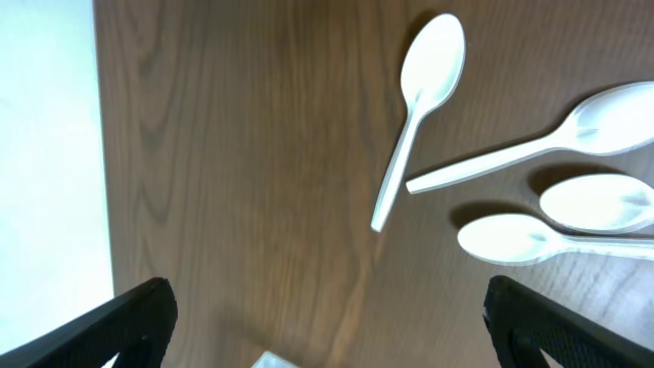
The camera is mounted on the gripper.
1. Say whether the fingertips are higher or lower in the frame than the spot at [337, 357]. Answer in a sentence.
In the frame, the fingertips appear higher than the spot at [337, 357].
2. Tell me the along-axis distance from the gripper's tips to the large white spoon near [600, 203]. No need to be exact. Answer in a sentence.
The gripper's remaining advance to be level with the large white spoon near [600, 203] is 116 mm.
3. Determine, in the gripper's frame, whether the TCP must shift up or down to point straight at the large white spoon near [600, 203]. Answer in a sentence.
In the tool frame, pointing straight at the large white spoon near [600, 203] requires the gripper to move down.
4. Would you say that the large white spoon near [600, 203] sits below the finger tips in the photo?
No.
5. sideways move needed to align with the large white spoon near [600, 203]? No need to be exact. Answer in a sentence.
Measured left/right from the fingertips, the large white spoon near [600, 203] sits 177 mm to the right.
